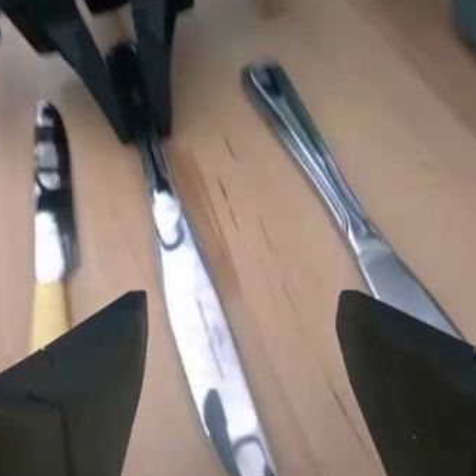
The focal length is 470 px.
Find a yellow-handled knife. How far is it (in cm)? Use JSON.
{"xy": [55, 221], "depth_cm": 19.5}
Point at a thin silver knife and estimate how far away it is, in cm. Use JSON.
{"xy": [396, 286], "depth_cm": 15.8}
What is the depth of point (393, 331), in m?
0.08
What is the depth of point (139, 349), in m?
0.10
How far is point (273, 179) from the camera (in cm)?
19.1
